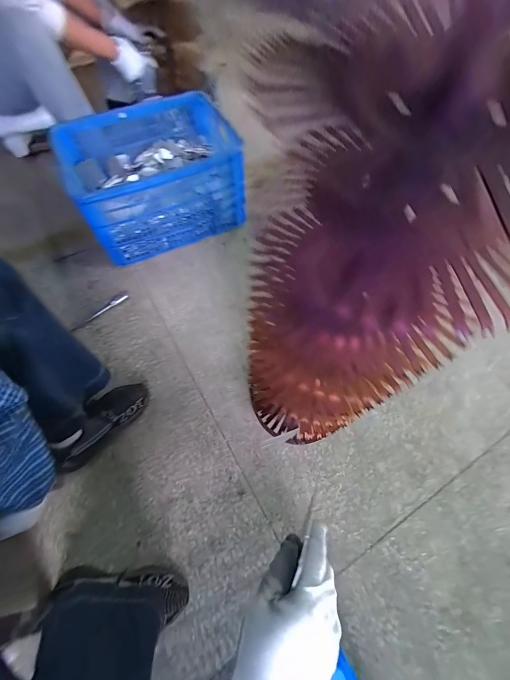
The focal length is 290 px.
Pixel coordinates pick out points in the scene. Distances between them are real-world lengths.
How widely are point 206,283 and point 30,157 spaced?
0.91 metres

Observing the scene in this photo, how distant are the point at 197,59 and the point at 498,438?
1.50 meters

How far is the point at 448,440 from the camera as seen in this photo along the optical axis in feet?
2.25

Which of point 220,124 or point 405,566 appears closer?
point 405,566

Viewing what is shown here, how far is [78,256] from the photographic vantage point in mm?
925

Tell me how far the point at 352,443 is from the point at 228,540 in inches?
13.57

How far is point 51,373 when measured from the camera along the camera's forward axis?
46.0cm

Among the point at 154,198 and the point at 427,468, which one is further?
the point at 154,198

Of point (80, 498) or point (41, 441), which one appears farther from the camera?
point (80, 498)

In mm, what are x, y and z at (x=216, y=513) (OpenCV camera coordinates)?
(-84, 374, 618)

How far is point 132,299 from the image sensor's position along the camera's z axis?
0.84 m

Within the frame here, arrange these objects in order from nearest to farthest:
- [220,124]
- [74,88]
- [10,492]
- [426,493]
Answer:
1. [10,492]
2. [426,493]
3. [74,88]
4. [220,124]

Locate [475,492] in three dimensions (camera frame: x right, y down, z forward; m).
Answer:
(0.495, 0.344, 0.644)

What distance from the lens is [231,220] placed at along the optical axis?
952mm

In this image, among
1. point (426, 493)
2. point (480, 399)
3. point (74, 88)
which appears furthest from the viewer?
point (74, 88)

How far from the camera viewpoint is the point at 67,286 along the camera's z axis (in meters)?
0.88

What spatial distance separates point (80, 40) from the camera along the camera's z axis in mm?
772

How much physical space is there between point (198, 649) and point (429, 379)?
0.77 metres

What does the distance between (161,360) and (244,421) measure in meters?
0.28

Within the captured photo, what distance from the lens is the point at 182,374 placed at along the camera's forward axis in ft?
2.48

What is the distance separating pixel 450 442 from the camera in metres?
0.69

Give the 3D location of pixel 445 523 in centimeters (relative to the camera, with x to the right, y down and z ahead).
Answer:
(41.1, 39.4, 61.6)

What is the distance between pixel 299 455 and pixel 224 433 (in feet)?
0.61
